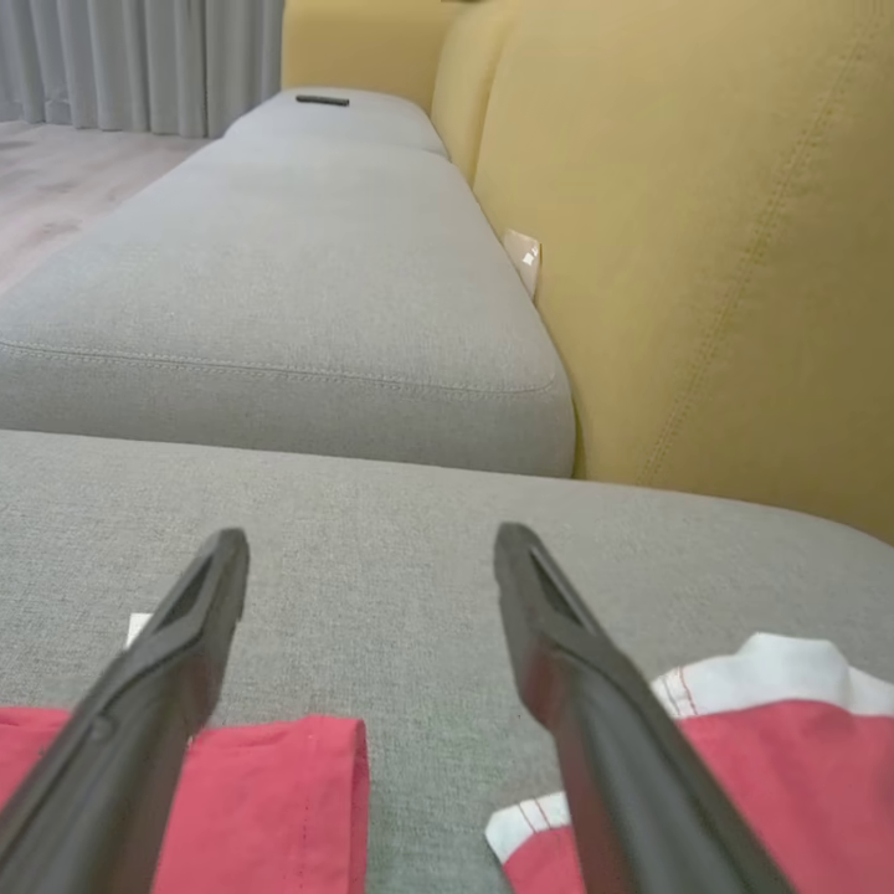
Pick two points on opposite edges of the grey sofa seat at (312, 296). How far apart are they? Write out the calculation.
Actual size ≈ 49.9 cm
Endpoints: (32, 272), (537, 316)
Size in the image = sqrt((537 - 32)^2 + (316 - 272)^2) = 507 px
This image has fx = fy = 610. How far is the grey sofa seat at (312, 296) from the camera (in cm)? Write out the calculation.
Distance from the camera = focal length * actual size / size in the image = 610 * 49.9 / 507 = 60.0 cm
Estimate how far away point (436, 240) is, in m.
0.751
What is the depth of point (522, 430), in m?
0.534
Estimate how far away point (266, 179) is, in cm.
88.6
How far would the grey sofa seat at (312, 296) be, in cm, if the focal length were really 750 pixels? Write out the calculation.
Distance from the camera = focal length * actual size / size in the image = 750 * 49.9 / 507 = 73.8 cm
